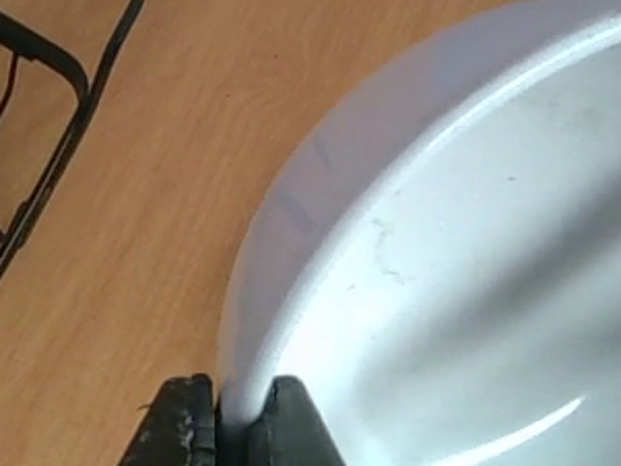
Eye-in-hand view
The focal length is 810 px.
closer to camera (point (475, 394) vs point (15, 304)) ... point (475, 394)
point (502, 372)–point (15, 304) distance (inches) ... 13
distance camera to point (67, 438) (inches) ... 15
